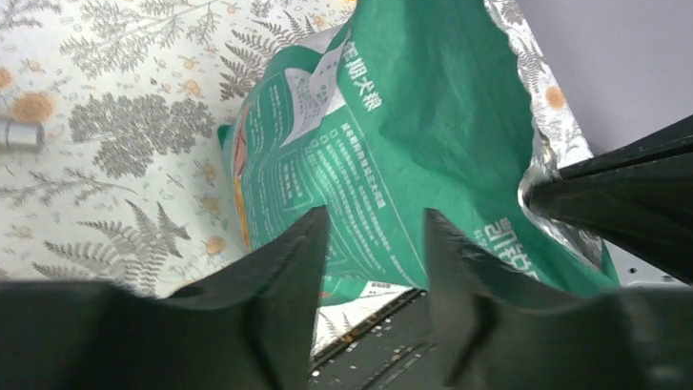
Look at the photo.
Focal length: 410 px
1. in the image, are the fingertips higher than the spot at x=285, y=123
No.
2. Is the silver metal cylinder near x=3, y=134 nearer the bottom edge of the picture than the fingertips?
No.
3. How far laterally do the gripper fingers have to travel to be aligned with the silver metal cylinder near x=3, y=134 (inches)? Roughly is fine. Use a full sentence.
The TCP must translate sideways to align with the silver metal cylinder near x=3, y=134, by 13 in left.
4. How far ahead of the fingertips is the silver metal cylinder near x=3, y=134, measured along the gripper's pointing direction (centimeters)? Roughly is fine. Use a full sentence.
Looking down the gripper's axis, the fingertips are behind the silver metal cylinder near x=3, y=134 by 16 cm.
